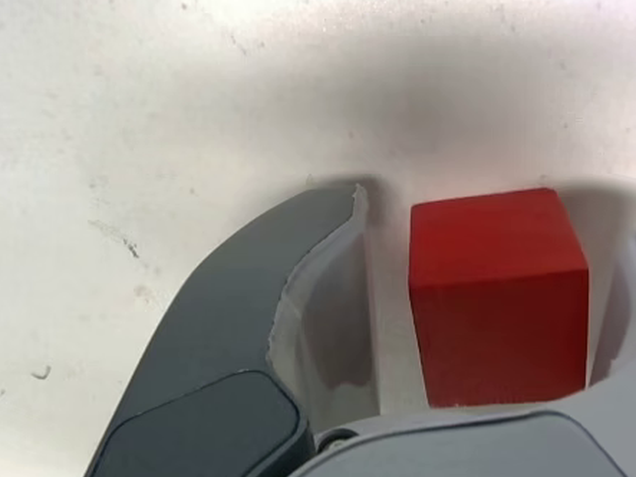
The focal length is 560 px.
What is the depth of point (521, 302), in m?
0.121
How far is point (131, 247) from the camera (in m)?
0.175
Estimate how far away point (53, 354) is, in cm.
20.3
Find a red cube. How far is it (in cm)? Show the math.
Position in the image: (498, 275)
Edge pixels: (413, 310), (587, 289)
Apparent size = sqrt((587 - 413)**2 + (310 - 289)**2) = 175 px
Physical size ~ 3.7 cm
Distance = focal length * physical size / apparent size = 560 * 3.7 / 175 = 11.8 cm
